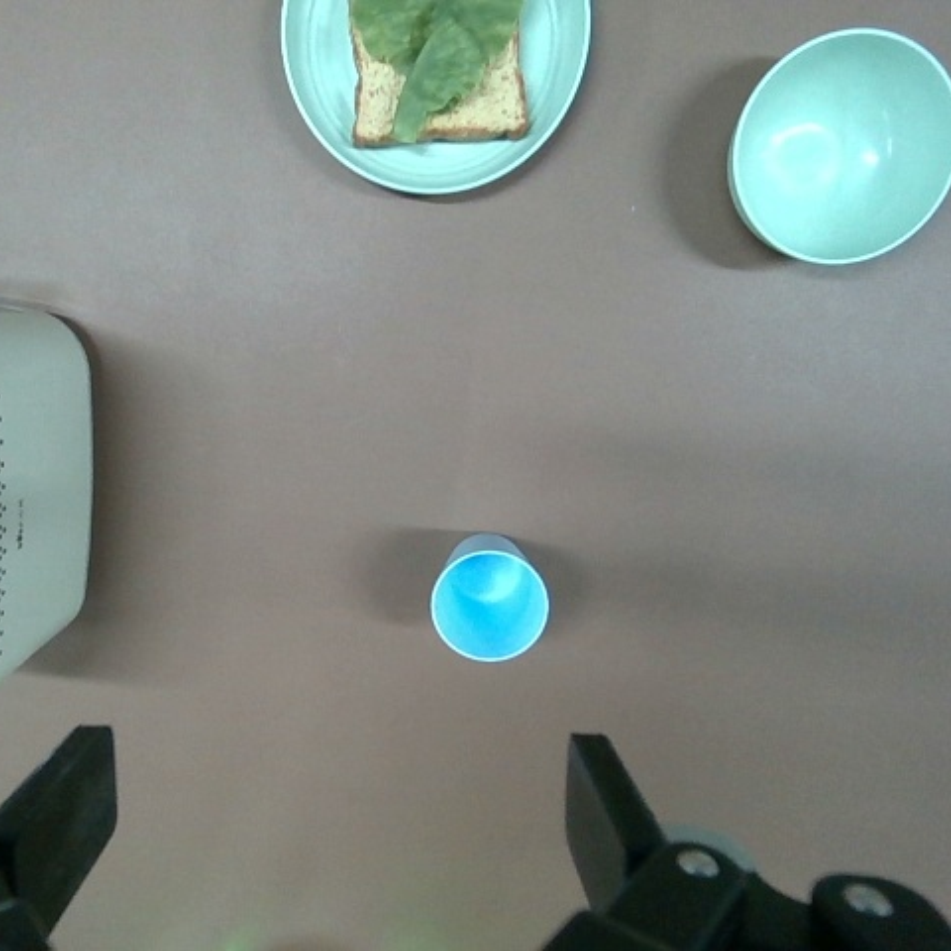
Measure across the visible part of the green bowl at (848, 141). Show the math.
Actual size ~ 13.5 cm
Edge pixels: (769, 70), (925, 225)
Apparent size = sqrt((925 - 769)**2 + (225 - 70)**2) = 220 px
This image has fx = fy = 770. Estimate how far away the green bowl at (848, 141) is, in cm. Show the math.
Depth = focal length * actual size / apparent size = 770 * 13.5 / 220 = 47.2 cm
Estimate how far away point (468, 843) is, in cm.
63.6
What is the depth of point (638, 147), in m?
0.518
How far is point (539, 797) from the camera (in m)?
0.624
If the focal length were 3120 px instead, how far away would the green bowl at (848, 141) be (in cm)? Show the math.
Depth = focal length * actual size / apparent size = 3120 * 13.5 / 220 = 191.5 cm
